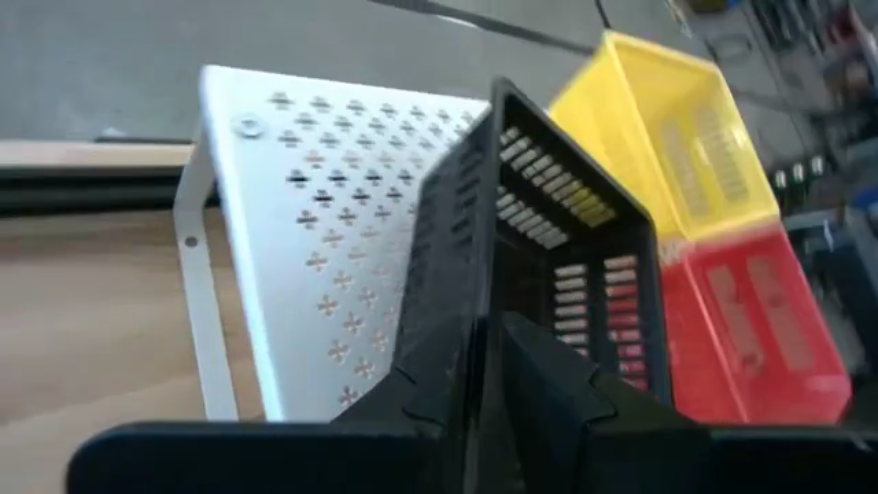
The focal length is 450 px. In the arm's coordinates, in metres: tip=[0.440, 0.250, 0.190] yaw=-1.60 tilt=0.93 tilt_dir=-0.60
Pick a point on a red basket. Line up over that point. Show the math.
Red basket: pixel (757, 368)
Going straight down, the gripper lands at: (372, 360)
Offset right in the image ≈ 0.292 m
Offset up in the image ≈ 0.018 m
Image right, in the arm's axes = (cos(yaw), sin(yaw)) = (cos(-1.60), sin(-1.60)) = (-0.029, -1.000)
Image up, in the arm's axes = (-sin(yaw), cos(yaw)) = (1.000, -0.029)
Move = offset right * image right + offset up * image up = 0.292 * (-0.029, -1.000) + 0.018 * (1.000, -0.029) = (0.010, -0.293) m
New position = tip + move = (0.440, 0.250) + (0.010, -0.293) = (0.450, -0.043) m
Distance to move = sqrt(0.010^2 + (-0.293)^2) = 0.293 m
Lined up to begin with (within 0.02 m)? 0.293 >= 0.02, so no
